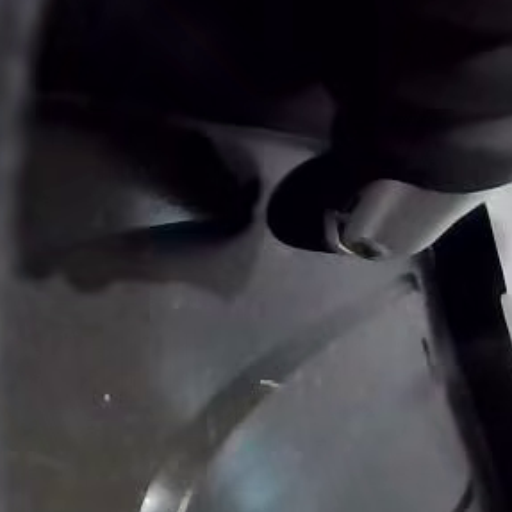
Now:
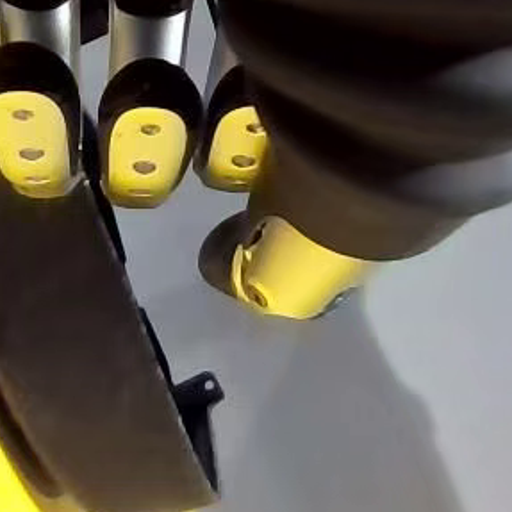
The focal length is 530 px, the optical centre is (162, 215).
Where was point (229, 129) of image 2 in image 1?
moved
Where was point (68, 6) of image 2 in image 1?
moved
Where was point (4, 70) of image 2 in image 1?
moved
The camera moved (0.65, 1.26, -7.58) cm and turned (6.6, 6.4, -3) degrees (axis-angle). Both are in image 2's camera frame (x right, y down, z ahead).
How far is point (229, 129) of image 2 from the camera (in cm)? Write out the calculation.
Match in image 1: it moved, so can't triangulate
Estimated depth ≈ 9.7 cm
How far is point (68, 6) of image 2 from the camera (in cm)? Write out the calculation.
Match in image 1: it moved, so can't triangulate
Estimated depth ≈ 10.9 cm
